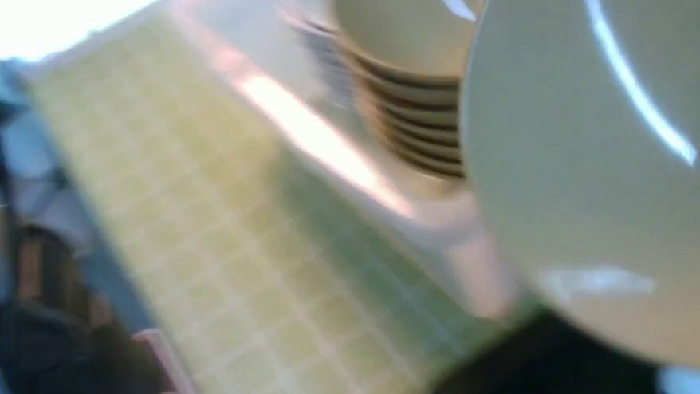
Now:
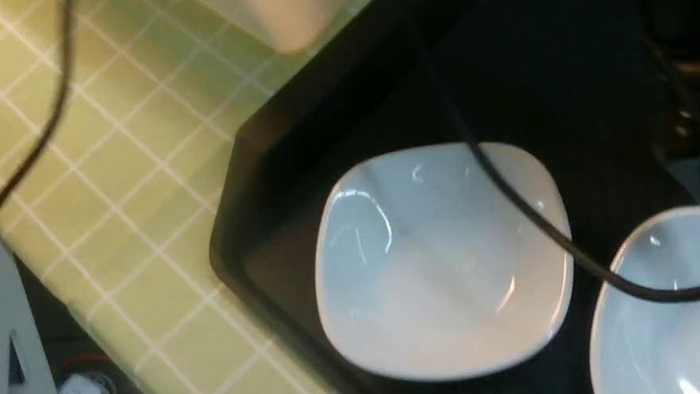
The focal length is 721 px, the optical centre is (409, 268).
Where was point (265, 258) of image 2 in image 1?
out of view
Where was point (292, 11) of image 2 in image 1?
[495, 288]
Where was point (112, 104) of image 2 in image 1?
[323, 331]
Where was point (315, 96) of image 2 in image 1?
[505, 366]
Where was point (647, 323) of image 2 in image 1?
out of view
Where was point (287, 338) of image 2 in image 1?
out of view
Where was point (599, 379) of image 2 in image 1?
out of view
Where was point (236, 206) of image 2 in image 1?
out of view
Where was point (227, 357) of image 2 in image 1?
out of view
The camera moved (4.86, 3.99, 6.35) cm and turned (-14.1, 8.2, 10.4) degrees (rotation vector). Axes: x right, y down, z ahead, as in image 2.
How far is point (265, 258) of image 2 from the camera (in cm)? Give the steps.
Match in image 1: out of view, so can't triangulate
Depth by eye ≈ 41.4 cm
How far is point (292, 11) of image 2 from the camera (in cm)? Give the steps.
Match in image 1: (495, 288)
Lens distortion: small
Corrected for the turn = (495, 288) rotated by (14.1, -8.2, -10.4) degrees = (378, 102)
Disparity in y = 102 - 11 = 91 px
Pixels from centre = 102 - 268 = -166 px
Depth = (focal length * move down - pixels from centre * move ahead) / disparity = (721 * 3.99 - (-166) * 6.35) / 91 = (2876.79 - (-1054.1)) / 91 = 3930.89 / 91 = 43.2 cm
